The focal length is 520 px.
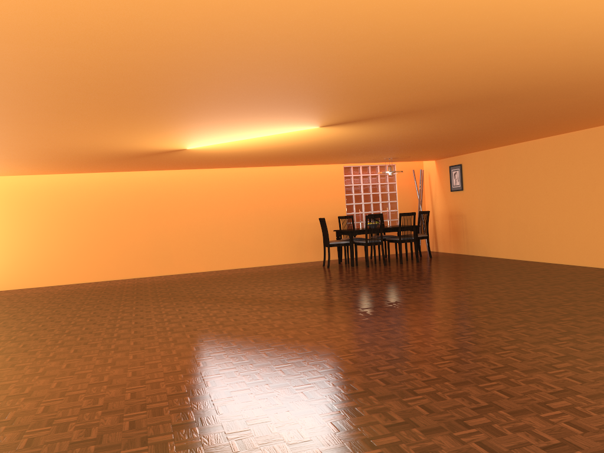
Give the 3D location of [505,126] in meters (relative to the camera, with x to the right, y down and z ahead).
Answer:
(2.24, -1.10, 5.77)

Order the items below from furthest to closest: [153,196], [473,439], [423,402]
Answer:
[153,196], [423,402], [473,439]

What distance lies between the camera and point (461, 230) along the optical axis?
9116mm

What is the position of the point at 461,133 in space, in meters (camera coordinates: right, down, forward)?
(1.87, -1.09, 6.13)

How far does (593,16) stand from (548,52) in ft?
1.77

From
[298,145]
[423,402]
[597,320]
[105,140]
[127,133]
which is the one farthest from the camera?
[298,145]

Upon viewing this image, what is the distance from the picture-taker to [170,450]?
208 cm

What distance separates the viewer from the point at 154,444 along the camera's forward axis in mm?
2149

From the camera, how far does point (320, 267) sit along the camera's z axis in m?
8.47

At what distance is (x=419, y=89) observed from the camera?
3.66 meters

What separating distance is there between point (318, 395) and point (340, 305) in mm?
2436

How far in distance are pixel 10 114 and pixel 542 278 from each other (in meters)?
5.42

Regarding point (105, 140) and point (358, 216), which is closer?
point (105, 140)

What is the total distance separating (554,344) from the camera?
3.22 meters

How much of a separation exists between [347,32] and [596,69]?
6.54ft

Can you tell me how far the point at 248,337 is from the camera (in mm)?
3920

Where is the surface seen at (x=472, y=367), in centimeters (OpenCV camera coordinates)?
(94, 78, 288)

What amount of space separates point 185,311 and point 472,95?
331 centimetres

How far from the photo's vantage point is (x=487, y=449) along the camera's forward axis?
1.93 metres

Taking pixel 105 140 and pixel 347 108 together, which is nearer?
pixel 347 108

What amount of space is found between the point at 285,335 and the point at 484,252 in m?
5.60

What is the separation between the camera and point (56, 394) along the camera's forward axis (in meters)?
2.88

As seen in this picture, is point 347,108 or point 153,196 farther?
point 153,196
